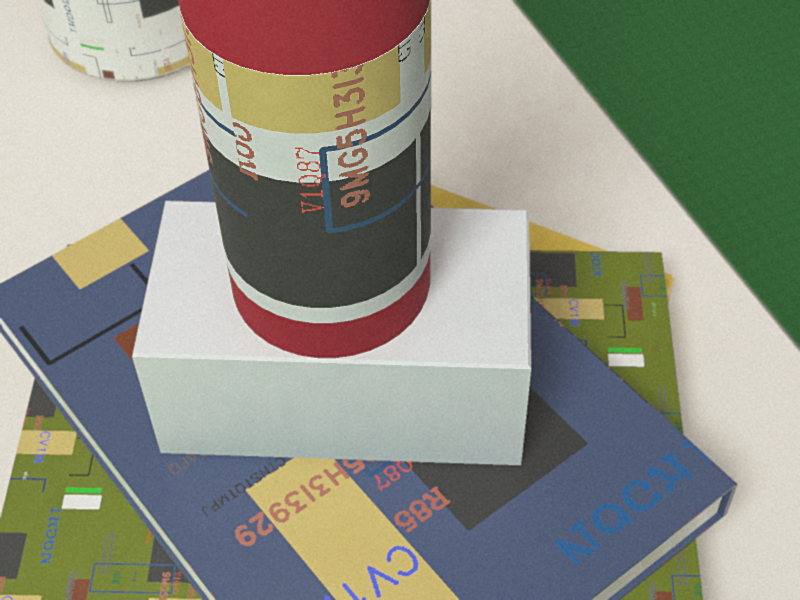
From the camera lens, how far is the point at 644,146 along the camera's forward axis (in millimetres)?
1542

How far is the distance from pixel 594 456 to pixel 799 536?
0.079 metres

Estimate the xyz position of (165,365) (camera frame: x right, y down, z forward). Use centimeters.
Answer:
(-6.0, 1.7, 34.3)

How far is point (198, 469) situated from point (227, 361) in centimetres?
4.9

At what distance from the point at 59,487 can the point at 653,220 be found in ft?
0.756

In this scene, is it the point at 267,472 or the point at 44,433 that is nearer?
the point at 267,472

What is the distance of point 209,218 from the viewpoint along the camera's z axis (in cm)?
36.8

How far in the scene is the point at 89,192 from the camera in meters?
0.499

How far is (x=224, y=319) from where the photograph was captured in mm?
346

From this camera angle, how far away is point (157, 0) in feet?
1.655

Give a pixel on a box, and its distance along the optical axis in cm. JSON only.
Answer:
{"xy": [350, 401], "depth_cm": 35.2}

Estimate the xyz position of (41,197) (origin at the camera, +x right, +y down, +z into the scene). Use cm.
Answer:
(-13.4, -3.8, 49.8)

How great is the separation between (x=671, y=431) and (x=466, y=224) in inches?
3.32

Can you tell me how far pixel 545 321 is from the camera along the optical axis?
1.328 ft

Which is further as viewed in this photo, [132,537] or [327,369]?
[132,537]

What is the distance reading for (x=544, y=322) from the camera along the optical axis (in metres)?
0.404

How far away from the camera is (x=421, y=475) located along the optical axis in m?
0.372
